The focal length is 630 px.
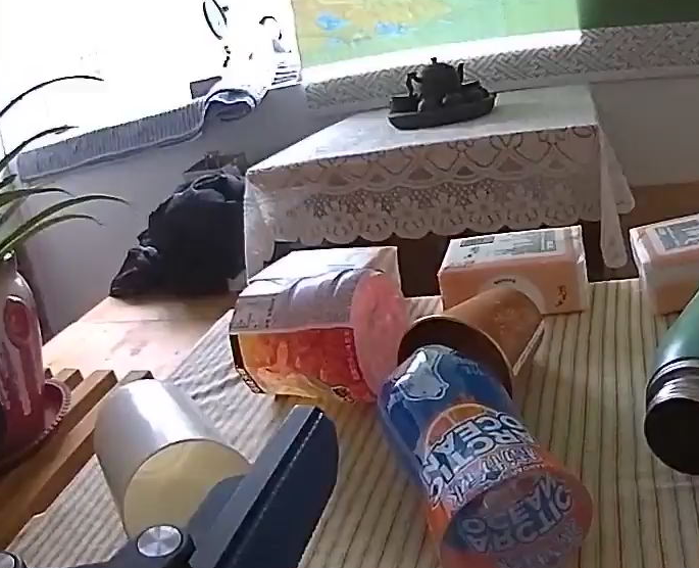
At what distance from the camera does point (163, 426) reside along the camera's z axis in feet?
0.983

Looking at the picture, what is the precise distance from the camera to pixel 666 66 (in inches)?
60.08

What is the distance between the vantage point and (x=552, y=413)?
357 millimetres

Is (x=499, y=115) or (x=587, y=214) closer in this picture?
(x=587, y=214)

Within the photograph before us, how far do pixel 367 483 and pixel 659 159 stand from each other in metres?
1.644

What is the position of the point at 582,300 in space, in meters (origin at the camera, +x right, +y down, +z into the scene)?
(0.175, 0.014, 0.453)

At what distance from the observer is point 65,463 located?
47.4 centimetres

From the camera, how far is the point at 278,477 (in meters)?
0.099

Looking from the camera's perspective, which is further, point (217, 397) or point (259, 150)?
point (259, 150)

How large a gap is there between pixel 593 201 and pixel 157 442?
0.968 m

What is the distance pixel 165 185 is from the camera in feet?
7.265

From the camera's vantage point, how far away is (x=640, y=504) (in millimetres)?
268

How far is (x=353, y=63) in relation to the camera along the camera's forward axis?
1833 millimetres

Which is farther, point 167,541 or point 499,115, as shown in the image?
point 499,115

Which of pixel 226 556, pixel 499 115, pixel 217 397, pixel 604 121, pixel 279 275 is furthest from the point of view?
pixel 604 121

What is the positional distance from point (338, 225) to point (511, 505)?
1064mm

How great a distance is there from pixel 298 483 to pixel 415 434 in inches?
7.28

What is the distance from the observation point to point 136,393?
0.342 metres

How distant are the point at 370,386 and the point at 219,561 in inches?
12.02

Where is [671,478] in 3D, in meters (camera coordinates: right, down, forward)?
(0.155, 0.101, 0.275)

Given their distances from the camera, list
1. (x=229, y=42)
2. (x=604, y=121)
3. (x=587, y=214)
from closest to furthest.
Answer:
1. (x=587, y=214)
2. (x=604, y=121)
3. (x=229, y=42)

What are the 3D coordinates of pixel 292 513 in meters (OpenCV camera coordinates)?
(-0.011, 0.037, 0.100)

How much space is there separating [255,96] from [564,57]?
94.7cm
